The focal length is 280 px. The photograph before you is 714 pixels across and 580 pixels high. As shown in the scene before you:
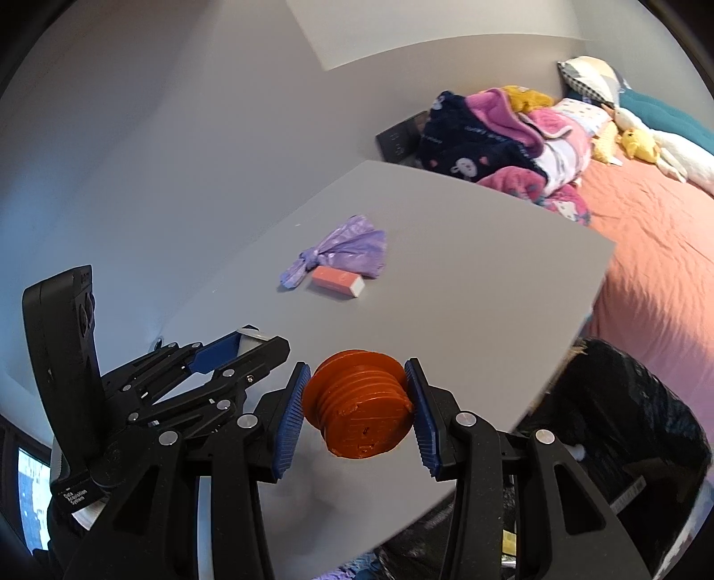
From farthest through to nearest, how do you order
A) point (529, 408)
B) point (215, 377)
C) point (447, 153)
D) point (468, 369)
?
1. point (447, 153)
2. point (468, 369)
3. point (529, 408)
4. point (215, 377)

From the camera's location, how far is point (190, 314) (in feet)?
1.467

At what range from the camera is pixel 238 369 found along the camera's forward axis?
0.143 m

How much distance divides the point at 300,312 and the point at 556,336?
28.5 centimetres

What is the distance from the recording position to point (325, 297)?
33.3 cm

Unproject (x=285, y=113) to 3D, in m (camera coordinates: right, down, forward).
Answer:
(-0.130, -0.339, 0.401)

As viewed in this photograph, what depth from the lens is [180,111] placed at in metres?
0.294

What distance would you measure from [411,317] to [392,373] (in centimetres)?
16.9

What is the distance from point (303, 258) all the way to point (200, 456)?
0.325 metres

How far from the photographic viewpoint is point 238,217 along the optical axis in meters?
0.461

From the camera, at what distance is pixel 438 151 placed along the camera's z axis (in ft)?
1.647

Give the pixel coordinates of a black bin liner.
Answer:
(624, 423)

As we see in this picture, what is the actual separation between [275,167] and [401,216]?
0.262 metres

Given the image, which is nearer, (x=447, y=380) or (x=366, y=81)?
(x=447, y=380)

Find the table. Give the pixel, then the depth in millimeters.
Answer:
[491,290], 251 millimeters

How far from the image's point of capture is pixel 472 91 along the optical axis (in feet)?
1.929

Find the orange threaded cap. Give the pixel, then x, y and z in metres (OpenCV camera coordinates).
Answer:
(361, 406), at (0.001, 0.035, 0.084)

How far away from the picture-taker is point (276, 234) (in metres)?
0.483

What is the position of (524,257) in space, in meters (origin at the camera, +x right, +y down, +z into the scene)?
(0.181, -0.046, 0.255)

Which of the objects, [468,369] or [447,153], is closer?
[468,369]

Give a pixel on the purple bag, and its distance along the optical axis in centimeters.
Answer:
(348,249), 35.5 centimeters
